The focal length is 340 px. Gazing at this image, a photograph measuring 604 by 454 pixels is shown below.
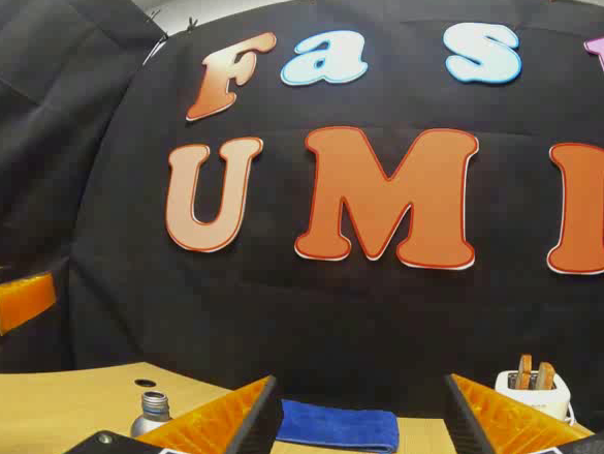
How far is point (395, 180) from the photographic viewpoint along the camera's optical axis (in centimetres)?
61.8

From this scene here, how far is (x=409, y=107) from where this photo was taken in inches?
25.17

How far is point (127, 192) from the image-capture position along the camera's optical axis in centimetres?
89.8

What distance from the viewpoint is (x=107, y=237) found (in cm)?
90.4

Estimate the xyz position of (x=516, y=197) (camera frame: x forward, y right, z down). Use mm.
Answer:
(519, 399, -69)

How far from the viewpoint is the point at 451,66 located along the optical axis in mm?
621

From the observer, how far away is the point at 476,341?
20.58 inches

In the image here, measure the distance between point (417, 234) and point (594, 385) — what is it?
54.5 cm

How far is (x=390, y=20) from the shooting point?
72.2cm

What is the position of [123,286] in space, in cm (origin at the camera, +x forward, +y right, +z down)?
(85.5, -53.6, 18.9)

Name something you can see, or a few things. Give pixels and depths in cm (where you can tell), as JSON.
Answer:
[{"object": "white toaster", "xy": [535, 389]}, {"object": "folded blue cloth", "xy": [338, 427], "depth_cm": 50.9}]

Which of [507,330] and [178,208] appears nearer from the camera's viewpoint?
[507,330]

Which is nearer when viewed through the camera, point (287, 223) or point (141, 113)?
point (287, 223)

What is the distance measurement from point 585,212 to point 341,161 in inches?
20.27

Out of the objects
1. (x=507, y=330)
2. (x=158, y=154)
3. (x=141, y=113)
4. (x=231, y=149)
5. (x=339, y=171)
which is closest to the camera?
(x=507, y=330)

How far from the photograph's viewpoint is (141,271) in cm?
83.1

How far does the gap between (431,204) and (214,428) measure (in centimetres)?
57.6

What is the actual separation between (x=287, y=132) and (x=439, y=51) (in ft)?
1.436
